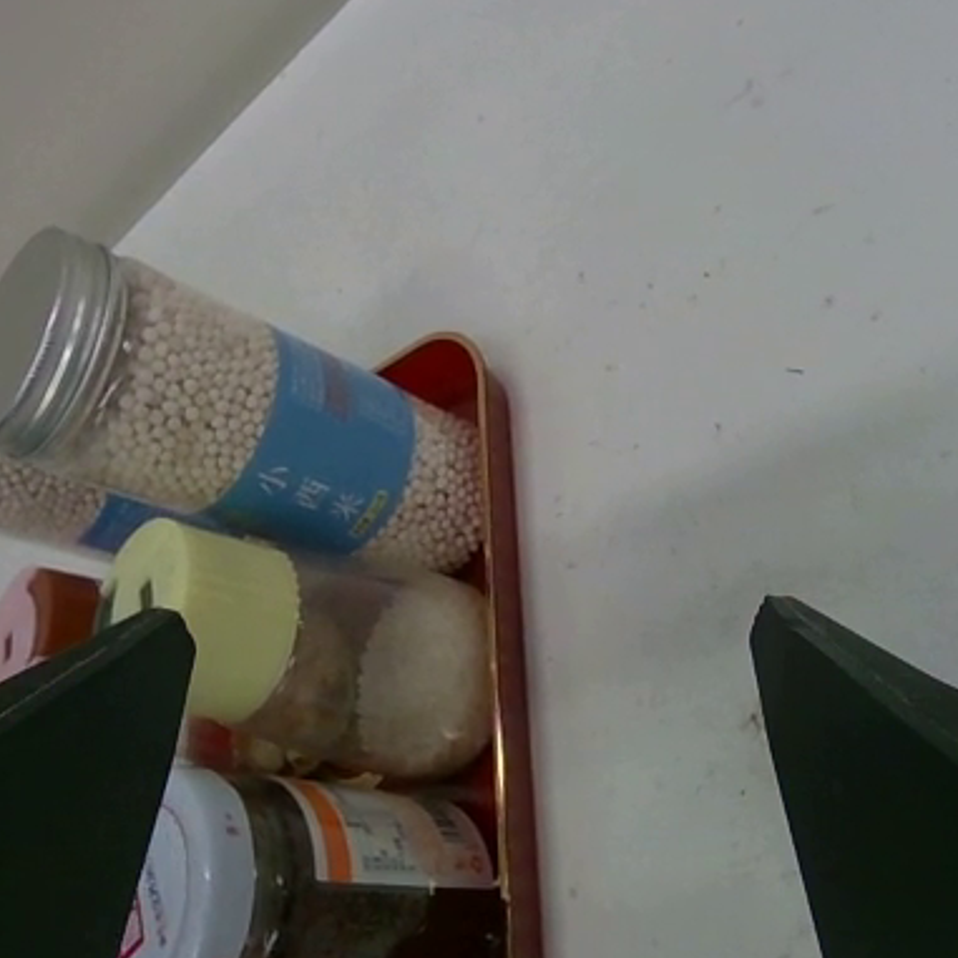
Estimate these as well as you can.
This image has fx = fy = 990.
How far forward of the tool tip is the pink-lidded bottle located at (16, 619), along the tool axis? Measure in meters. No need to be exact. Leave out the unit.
0.08
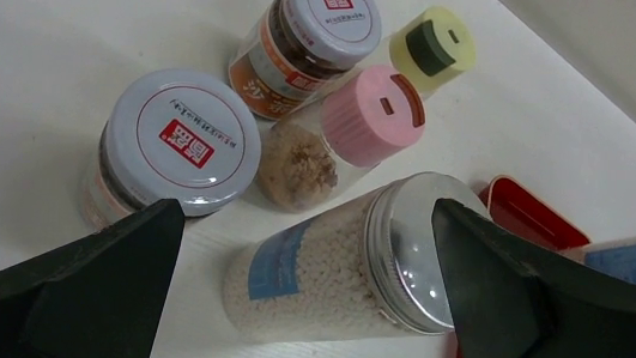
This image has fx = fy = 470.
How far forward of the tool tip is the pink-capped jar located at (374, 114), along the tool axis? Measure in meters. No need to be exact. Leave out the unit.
0.08
